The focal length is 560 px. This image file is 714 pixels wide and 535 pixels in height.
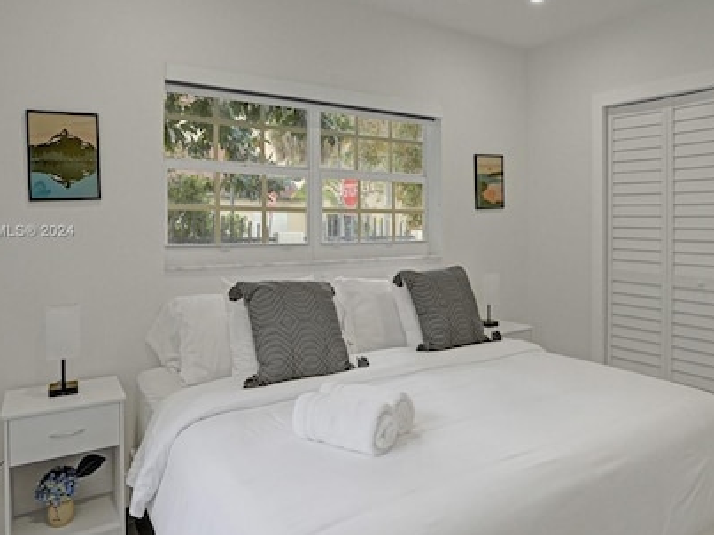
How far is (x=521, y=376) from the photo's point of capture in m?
2.54

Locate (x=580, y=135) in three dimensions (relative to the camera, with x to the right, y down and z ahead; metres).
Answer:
(1.63, -0.96, 3.90)

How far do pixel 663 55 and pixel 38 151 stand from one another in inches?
139

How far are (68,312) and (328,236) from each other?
1.54m

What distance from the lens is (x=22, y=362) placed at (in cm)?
268

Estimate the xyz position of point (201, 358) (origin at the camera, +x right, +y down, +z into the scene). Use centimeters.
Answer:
(-69, 41, 268)

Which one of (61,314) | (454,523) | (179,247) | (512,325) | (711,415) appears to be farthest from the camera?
(512,325)

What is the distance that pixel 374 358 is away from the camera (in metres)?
2.87

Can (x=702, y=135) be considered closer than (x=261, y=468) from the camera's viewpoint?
No

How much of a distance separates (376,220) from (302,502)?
250 cm

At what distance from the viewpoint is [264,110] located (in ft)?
11.0

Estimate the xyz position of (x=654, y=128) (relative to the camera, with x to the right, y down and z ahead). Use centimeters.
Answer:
(195, -91, 346)

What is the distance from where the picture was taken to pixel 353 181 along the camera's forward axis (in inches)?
145

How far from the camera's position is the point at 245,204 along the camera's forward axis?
3.33 m

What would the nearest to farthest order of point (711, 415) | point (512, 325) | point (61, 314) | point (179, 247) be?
point (711, 415) → point (61, 314) → point (179, 247) → point (512, 325)

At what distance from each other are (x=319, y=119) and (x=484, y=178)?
1.35 metres

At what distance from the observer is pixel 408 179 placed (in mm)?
3925

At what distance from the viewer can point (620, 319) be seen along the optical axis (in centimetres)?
378

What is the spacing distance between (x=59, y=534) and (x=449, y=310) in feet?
6.54

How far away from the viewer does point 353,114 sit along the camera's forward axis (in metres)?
3.63

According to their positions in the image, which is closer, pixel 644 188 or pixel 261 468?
pixel 261 468

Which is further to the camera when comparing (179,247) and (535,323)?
(535,323)

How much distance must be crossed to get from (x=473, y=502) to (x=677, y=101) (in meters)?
3.03
